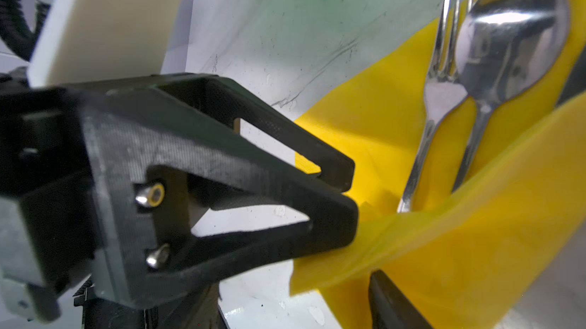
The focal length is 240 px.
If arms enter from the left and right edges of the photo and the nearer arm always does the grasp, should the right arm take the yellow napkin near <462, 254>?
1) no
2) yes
2
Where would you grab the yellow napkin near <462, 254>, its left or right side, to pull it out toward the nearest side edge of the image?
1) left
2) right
2
